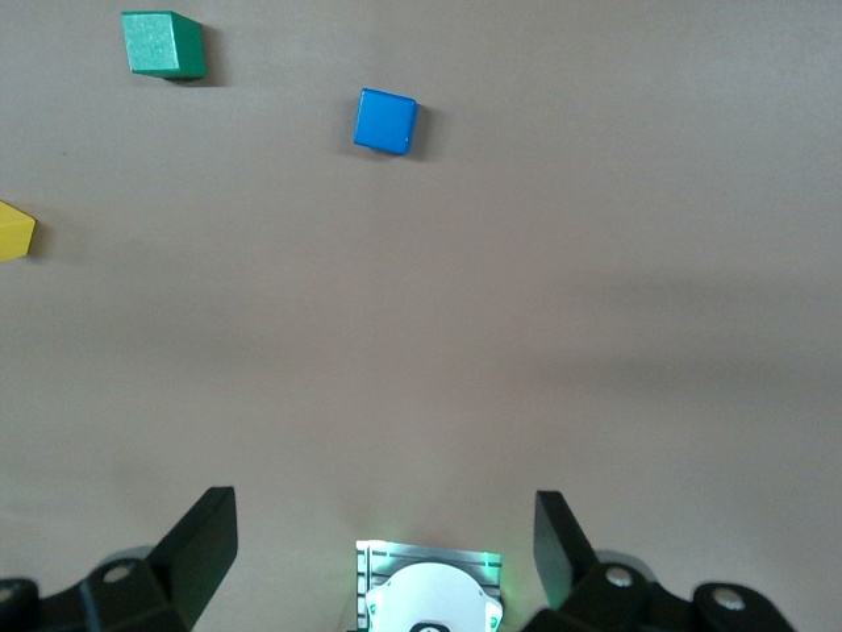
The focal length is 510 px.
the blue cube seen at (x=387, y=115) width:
0.052 meters.
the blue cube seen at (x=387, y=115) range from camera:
0.465 meters.
